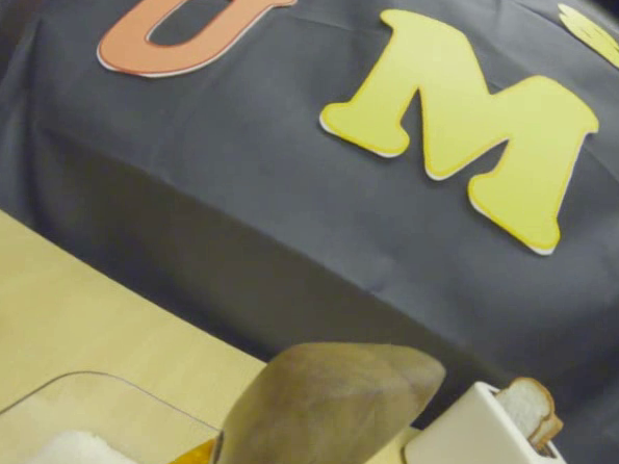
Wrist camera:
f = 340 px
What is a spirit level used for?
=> It is used to check whether a surface is perfectly horizontal or vertical.
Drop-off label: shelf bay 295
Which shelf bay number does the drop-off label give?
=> The label gives shelf bay 295.
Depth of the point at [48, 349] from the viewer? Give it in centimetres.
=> About 25.7 cm
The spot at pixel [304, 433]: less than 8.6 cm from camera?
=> Yes
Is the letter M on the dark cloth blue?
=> No, the M is yellow.
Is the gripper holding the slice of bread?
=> No, the bread isn't in its grip.
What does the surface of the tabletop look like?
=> It is a pale yellowish wood colour and looks smooth.
